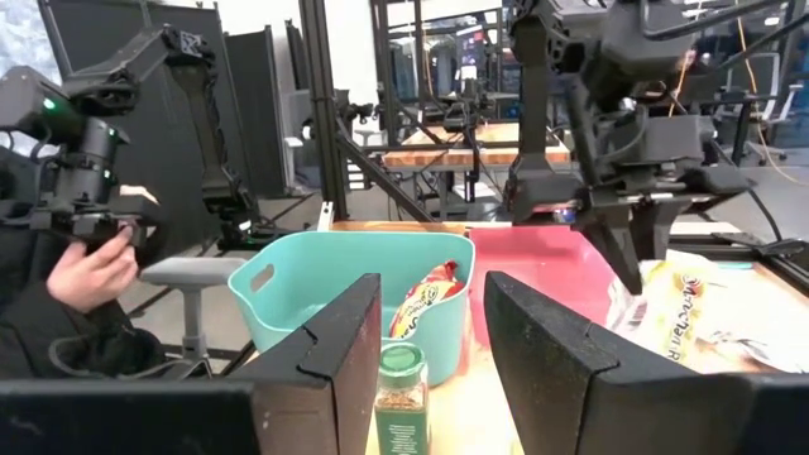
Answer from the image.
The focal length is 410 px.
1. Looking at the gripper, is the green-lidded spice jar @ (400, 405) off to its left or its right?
Left.
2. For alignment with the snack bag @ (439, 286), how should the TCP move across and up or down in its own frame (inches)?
1.2 inches to the right and 6.8 inches down.
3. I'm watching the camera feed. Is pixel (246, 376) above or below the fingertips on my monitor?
Below.
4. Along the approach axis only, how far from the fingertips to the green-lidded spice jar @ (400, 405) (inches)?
About 6.2 inches.
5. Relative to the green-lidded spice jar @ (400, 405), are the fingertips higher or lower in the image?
Higher.
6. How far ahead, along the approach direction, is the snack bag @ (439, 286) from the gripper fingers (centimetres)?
About 31.5 centimetres.
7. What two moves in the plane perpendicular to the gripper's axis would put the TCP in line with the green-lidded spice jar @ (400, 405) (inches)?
0.5 inches to the left and 7.5 inches down.
